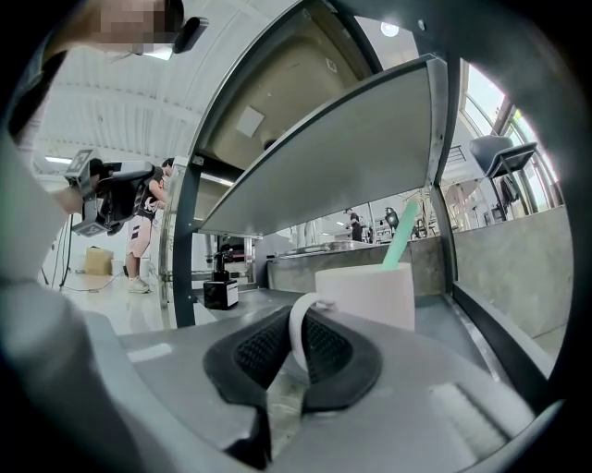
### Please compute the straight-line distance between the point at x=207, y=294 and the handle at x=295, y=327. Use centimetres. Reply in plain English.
The straight-line distance between the point at x=207, y=294 and the handle at x=295, y=327 is 29.8cm.

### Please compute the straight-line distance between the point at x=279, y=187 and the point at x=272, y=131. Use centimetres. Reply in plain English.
The straight-line distance between the point at x=279, y=187 and the point at x=272, y=131 is 21.6cm.

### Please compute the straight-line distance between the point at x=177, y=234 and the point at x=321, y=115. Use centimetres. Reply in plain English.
The straight-line distance between the point at x=177, y=234 and the point at x=321, y=115 is 51.9cm.

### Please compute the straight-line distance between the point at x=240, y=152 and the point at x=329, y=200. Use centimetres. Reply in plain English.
The straight-line distance between the point at x=240, y=152 and the point at x=329, y=200 is 35.1cm.

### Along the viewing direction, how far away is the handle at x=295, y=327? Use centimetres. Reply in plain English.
From the viewpoint of this photo, the handle at x=295, y=327 is 8.9cm away.

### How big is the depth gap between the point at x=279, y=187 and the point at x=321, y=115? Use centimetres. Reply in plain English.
The point at x=279, y=187 sits deeper in the scene than the point at x=321, y=115, by 13.3cm.

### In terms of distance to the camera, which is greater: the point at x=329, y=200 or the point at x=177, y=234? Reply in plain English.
Ranking the point at x=329, y=200 and the point at x=177, y=234 by depth, the farther comes out as the point at x=177, y=234.

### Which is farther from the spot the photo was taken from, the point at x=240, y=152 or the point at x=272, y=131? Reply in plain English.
Of the point at x=240, y=152 and the point at x=272, y=131, the one sitting further away is the point at x=240, y=152.

